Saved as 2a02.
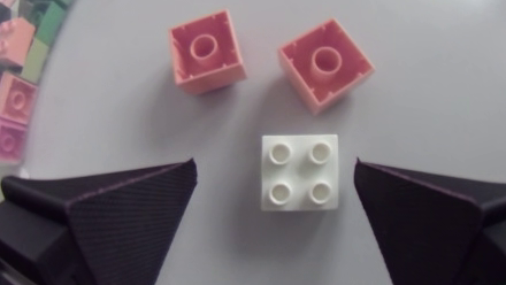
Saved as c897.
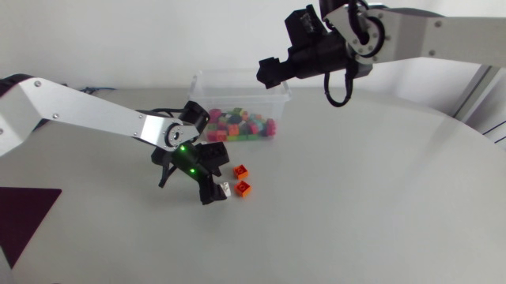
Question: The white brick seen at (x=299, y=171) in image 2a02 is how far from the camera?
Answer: Depth: 4.1 inches.

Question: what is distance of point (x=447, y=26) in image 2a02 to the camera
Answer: That's 4.6 inches.

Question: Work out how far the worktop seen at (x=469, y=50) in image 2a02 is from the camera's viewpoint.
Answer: Its depth is about 4.5 inches.

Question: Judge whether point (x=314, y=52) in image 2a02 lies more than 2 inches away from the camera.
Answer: Yes.

